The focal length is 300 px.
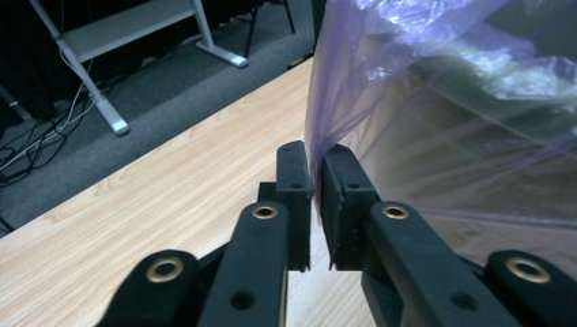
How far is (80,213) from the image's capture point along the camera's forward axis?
12.02 inches

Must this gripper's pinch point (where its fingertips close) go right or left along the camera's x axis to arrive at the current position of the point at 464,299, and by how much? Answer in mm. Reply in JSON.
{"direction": "right", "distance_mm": 19}

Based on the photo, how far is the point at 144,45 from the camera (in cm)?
185.6

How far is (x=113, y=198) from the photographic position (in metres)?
0.315

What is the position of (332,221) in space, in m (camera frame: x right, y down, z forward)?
(0.013, 0.016, 0.084)

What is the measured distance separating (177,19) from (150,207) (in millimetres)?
1779

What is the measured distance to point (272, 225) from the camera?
6.6 cm

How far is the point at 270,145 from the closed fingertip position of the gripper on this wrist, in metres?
0.237

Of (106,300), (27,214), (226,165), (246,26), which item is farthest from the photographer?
(246,26)

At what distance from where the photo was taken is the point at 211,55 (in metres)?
1.906

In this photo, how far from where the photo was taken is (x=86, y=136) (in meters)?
1.468

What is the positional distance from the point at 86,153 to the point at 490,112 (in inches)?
64.56

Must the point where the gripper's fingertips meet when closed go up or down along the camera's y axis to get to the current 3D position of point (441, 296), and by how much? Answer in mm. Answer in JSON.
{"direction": "down", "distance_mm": 20}

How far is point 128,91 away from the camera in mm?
1713

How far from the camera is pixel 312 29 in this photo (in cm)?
202.3

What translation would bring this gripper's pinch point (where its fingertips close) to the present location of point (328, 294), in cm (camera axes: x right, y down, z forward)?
(2.1, 9.8, 11.2)

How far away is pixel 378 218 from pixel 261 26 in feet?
7.513

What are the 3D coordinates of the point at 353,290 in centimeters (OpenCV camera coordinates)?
(4.9, 9.7, 22.4)

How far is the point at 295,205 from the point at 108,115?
1.733 metres

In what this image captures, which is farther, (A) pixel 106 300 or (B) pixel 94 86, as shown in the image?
(B) pixel 94 86

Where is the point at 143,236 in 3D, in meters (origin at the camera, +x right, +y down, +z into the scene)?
(-0.137, 0.069, 0.278)

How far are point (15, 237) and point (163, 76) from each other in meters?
1.686

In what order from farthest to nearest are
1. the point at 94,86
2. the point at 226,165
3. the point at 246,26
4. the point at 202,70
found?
the point at 246,26 → the point at 202,70 → the point at 94,86 → the point at 226,165

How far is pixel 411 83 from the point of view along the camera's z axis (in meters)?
0.105

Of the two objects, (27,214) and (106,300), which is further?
(27,214)

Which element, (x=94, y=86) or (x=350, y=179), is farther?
(x=94, y=86)

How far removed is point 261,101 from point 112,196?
21.6 centimetres
